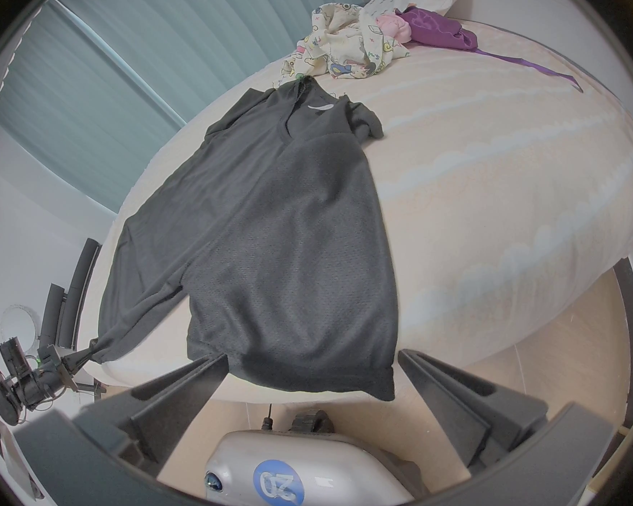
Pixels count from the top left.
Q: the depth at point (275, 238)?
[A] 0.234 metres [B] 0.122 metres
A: B
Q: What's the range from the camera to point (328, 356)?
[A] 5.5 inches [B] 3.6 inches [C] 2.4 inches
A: B
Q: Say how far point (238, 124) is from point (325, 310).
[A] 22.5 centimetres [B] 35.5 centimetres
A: B
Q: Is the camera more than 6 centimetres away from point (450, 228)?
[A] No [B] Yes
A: B
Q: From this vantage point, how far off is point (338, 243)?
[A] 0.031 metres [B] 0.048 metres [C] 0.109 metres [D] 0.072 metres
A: C
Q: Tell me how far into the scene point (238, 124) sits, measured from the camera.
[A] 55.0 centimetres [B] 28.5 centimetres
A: B
